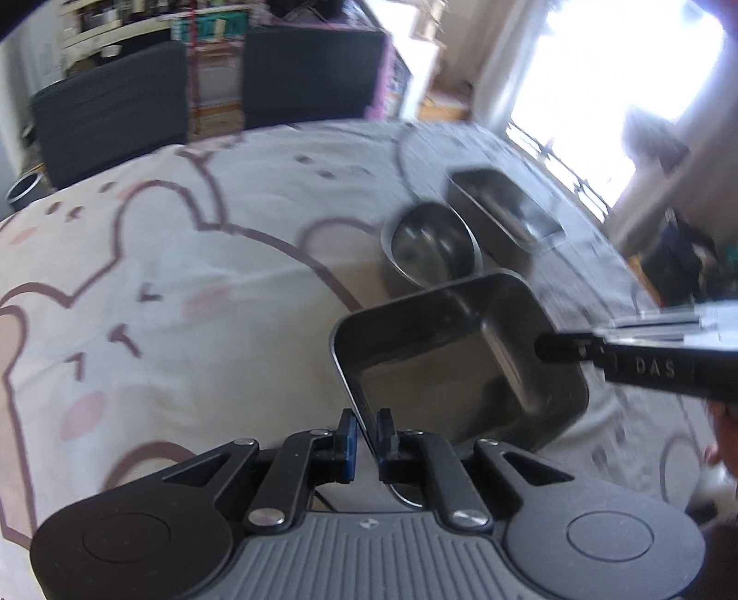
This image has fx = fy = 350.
What is the Euclidean distance between the bowl near (429, 240) and the rectangular steel tray near (461, 351)?
Answer:
15.7 cm
Is it the case that the bowl near (429, 240) is closer to the camera than the rectangular steel tray near (461, 351)? True or false?
Answer:
false
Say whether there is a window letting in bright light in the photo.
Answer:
Yes, there is a bright window at the upper right.
i need the depth for the spot at (287, 62)
Answer:
65.3 cm
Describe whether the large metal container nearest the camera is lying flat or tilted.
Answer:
The large metal container is tilted, with its open top facing the camera.
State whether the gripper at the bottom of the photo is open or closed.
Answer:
Closed on a container's rim
